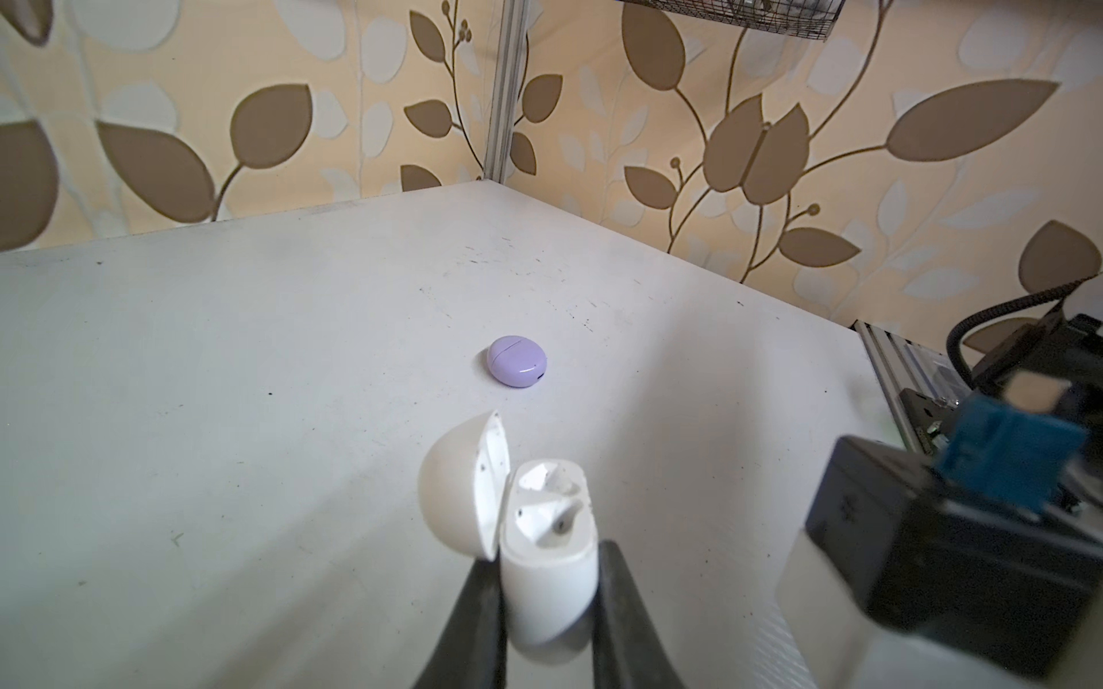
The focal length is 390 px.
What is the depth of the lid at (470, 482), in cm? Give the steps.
Actual span ≈ 1.9 cm
Opposite edges: (419, 474), (504, 488)
Span in the image = √((504 − 419)² + (488 − 474)²) = 86 px
Distance = focal length × actual span / span in the image = 390 × 1.9 / 86 = 8.6 cm
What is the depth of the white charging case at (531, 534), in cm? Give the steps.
Actual span ≈ 4.6 cm
Opposite edges: (454, 428), (586, 611)
Span in the image = √((586 − 454)² + (611 − 428)²) = 226 px
Distance = focal length × actual span / span in the image = 390 × 4.6 / 226 = 7.9 cm
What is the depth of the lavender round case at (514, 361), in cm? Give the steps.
Actual span ≈ 4.8 cm
Opposite edges: (486, 361), (546, 361)
Span in the image = 546 − 486 = 60 px
Distance = focal length × actual span / span in the image = 390 × 4.8 / 60 = 31.2 cm
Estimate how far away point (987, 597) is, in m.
0.064
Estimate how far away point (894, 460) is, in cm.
8.0
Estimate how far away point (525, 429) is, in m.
0.279
